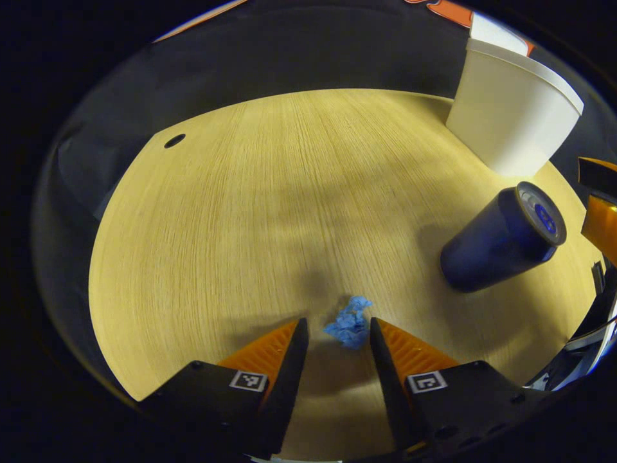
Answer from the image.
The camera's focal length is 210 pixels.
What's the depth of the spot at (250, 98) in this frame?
Looks like 0.310 m.
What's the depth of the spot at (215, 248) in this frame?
Looks like 0.193 m.
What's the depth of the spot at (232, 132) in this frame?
Looks like 0.291 m.
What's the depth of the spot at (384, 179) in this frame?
Looks like 0.218 m.
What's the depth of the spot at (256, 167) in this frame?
Looks like 0.242 m.
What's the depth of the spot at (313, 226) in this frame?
Looks like 0.195 m.
